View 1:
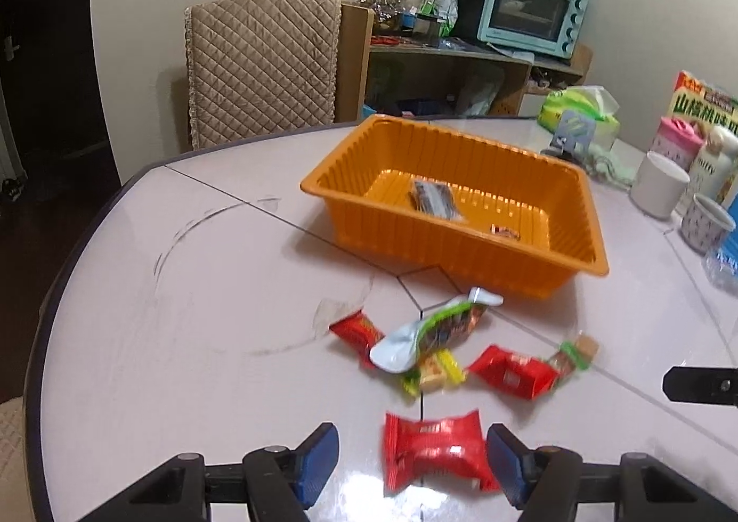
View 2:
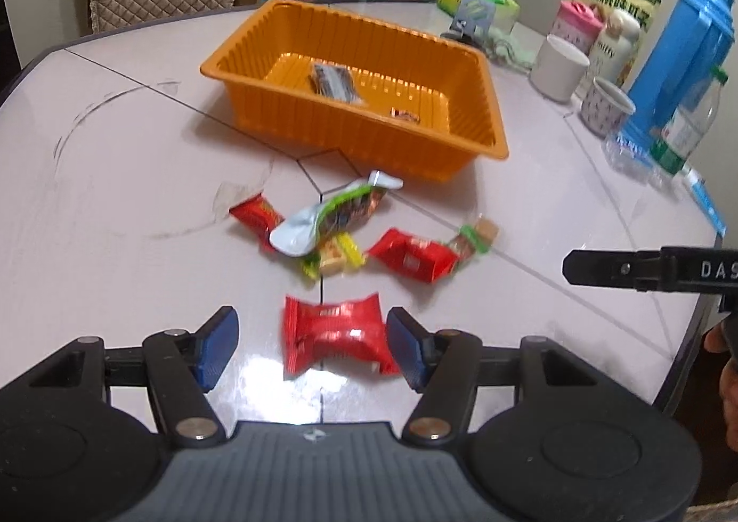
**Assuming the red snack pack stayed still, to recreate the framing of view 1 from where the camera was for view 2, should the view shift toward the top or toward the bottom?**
Toward the top.

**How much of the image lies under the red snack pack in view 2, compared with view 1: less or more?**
More.

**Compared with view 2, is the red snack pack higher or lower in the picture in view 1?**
Lower.

